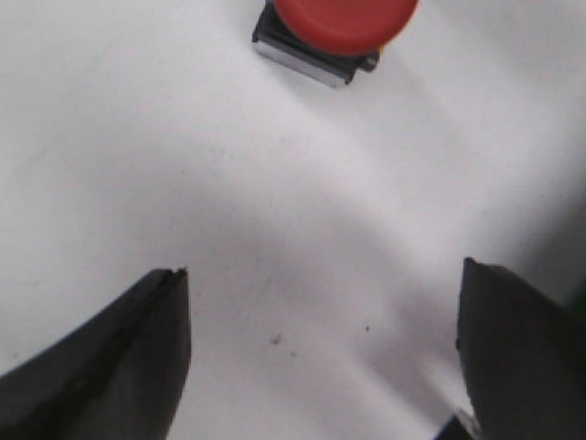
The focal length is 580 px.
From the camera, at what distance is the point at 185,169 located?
0.691ft

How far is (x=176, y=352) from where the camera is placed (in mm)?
113

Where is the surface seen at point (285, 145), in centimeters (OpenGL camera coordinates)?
(-0.3, 2.8, -21.3)

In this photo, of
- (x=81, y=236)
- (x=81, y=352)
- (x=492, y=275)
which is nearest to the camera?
(x=81, y=352)

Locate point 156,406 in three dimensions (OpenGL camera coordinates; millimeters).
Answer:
(-23, -31, -102)

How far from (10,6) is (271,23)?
97 millimetres

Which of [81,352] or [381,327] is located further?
[381,327]

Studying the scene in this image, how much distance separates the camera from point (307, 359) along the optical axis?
0.222 m

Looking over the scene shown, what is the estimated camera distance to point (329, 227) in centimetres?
21.8

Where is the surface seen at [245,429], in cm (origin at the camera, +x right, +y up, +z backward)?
(-1.7, -7.7, -22.2)

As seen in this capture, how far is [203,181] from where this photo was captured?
21.2 cm

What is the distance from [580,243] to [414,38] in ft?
0.343

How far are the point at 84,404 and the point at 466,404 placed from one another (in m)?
0.185

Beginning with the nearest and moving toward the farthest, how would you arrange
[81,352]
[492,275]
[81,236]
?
[81,352] → [492,275] → [81,236]

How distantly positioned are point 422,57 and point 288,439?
0.152m

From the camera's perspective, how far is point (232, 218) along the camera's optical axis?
214 millimetres

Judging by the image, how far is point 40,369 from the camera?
80mm

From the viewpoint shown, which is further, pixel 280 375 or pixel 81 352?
pixel 280 375

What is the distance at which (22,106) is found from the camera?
0.204 metres

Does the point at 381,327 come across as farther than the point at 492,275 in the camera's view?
Yes

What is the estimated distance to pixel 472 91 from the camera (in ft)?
0.713

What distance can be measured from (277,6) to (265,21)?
3.6cm
